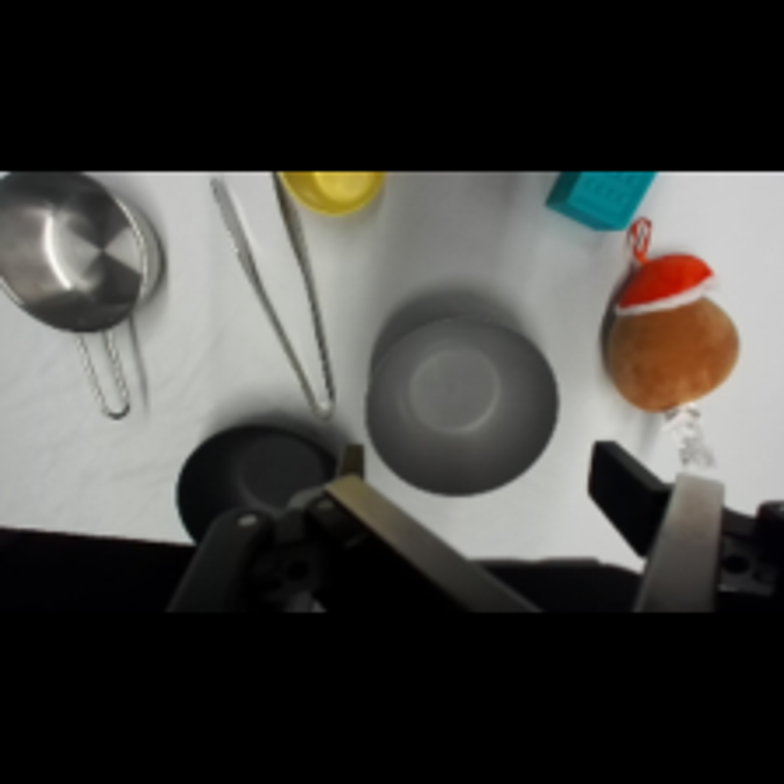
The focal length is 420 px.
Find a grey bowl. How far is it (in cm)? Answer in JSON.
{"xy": [460, 407], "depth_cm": 44.4}
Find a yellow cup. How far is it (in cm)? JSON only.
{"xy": [337, 194], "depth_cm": 37.6}
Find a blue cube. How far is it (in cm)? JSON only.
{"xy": [596, 201], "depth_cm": 33.7}
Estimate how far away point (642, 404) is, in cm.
38.9
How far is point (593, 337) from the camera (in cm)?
42.3
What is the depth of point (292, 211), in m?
0.378
